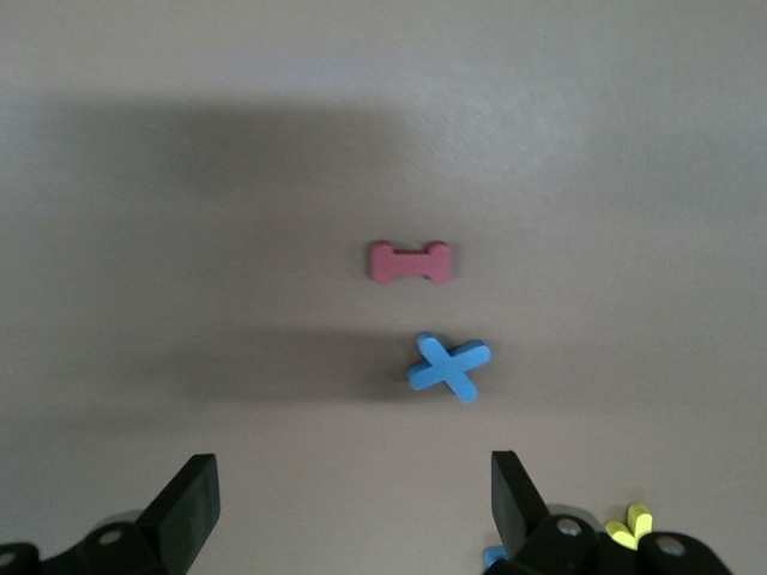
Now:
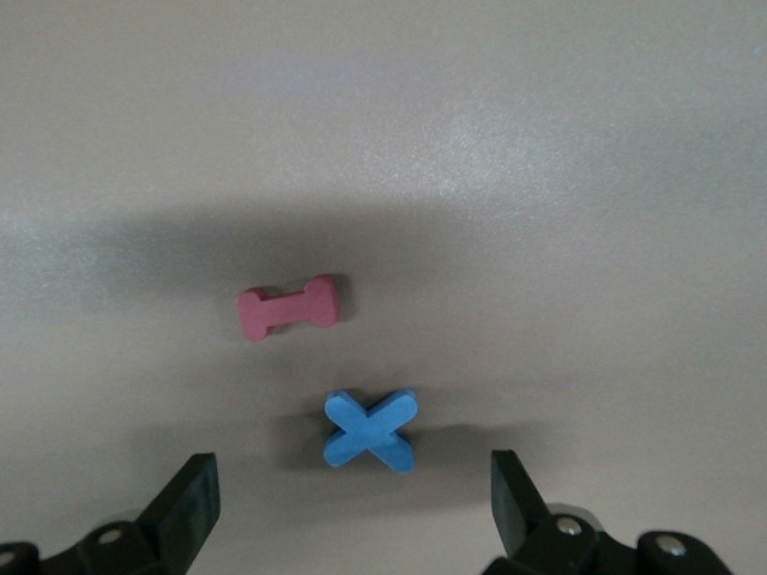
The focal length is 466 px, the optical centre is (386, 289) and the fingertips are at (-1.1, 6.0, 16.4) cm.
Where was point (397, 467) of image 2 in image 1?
[462, 397]
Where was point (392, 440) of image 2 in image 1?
[464, 377]
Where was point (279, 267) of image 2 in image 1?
[408, 227]
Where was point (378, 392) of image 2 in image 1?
[460, 339]
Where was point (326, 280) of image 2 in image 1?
[448, 248]
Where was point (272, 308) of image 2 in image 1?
[400, 262]
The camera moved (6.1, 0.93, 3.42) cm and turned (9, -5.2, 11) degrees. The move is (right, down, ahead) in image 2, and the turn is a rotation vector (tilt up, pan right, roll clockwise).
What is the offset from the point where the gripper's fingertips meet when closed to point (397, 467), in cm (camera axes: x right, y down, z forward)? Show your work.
In image 1: (462, 397)
Lens distortion: small
Corrected for the turn = (462, 397) rotated by (-9, 5.2, -11) degrees = (539, 458)
Disparity in x = 539 - 397 = 142 px
Pixels from centre = 539 - 386 = 153 px
Depth = (focal length * move right - pixels from centre * move ahead) / disparity = (466 * 6.1 - 153 * 3.42) / 142 = (2842.6 - 523.26) / 142 = 2319.34 / 142 = 16.3 cm
Right of the camera = (x - centre x) * depth / focal length = (397 - 386) * 16.3 / 466 = 0.4 cm
Down from the camera = (y - centre y) * depth / focal length = (467 - 289) * 16.3 / 466 = 6.2 cm
From the fingertips = (right, down, depth) - fingertips = (0.4, 6.2, 16.3) - (-1.1, 6.0, 16.4) = (1.5, 0.2, -0.1) cm
Would closing now pinch that exact spot? yes
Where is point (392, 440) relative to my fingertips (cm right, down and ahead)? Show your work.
In image 1: (464, 377)
Lens distortion: small
Corrected for the turn = (464, 377) rotated by (-9, 5.2, -11) degrees = (536, 436)
Disparity in x = 536 - 392 = 144 px
Pixels from centre = 536 - 386 = 150 px
Depth = (focal length * move right - pixels from centre * move ahead) / disparity = (466 * 6.1 - 150 * 3.42) / 144 = (2842.6 - 513) / 144 = 2329.6 / 144 = 16.2 cm
Right of the camera = (x - centre x) * depth / focal length = (392 - 386) * 16.2 / 466 = 0.2 cm
Down from the camera = (y - centre y) * depth / focal length = (440 - 289) * 16.2 / 466 = 5.2 cm
From the fingertips = (right, down, depth) - fingertips = (0.2, 5.2, 16.2) - (-1.1, 6.0, 16.4) = (1.3, -0.8, -0.2) cm
Would closing now pinch that exact spot? yes
